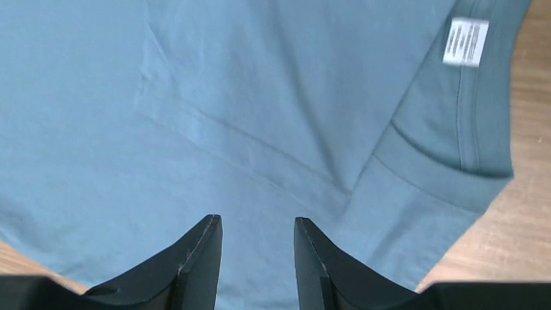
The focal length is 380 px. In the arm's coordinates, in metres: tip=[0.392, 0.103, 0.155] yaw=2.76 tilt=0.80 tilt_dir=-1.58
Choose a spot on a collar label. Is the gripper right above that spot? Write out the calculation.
Collar label: pixel (466, 41)
Going straight down, the gripper lands at: (322, 178)
Error right in the image: about 0.087 m
Error up in the image: about 0.091 m
Image right, in the arm's axes = (cos(yaw), sin(yaw)) = (cos(2.76), sin(2.76)) = (-0.928, 0.372)
Image up, in the arm's axes = (-sin(yaw), cos(yaw)) = (-0.372, -0.928)
Move = error right * image right + error up * image up = 0.087 * (-0.928, 0.372) + 0.091 * (-0.372, -0.928) = (-0.115, -0.052) m
Target = tip + move = (0.392, 0.103) + (-0.115, -0.052) = (0.277, 0.051) m
Length of the move = sqrt((-0.115)^2 + (-0.052)^2) = 0.126 m
Lined up (within 0.02 m)? 0.126 >= 0.02, so no
